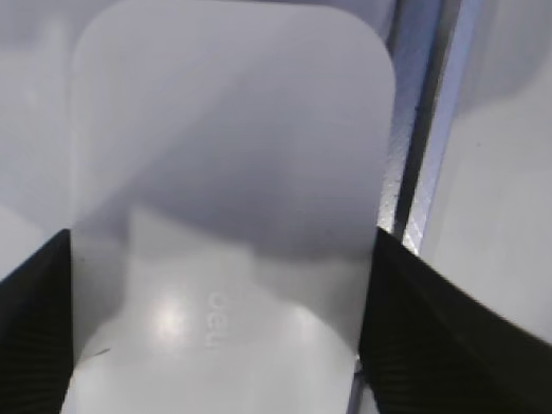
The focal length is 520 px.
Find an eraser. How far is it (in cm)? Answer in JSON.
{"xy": [231, 160], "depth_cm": 10.1}
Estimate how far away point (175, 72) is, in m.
0.10
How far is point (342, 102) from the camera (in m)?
0.10
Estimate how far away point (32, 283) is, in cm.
9.1
